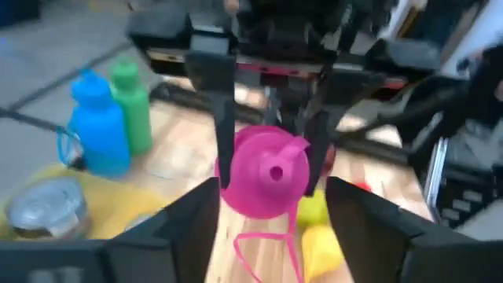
A card covers exactly one half of the image, right or left. Which half must it be if the blue bottle @ (98, 118) is hidden?
Answer:
Left
If the picture stays fixed, which way must the frame move to put the green bottle @ (130, 102) in the centre, right or left?
Answer:
Left
From which side should air be blown at the blue bottle @ (98, 118) to move it away from the photo's middle, right or left?
Answer:
Right
